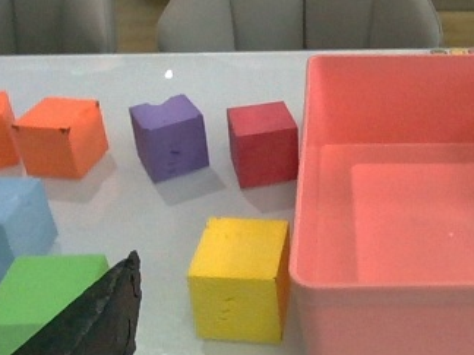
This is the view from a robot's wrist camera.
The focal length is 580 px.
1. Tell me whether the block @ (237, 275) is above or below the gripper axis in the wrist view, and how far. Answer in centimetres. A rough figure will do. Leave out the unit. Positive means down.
20
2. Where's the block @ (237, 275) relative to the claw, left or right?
left
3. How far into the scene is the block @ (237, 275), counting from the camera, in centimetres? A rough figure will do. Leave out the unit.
38
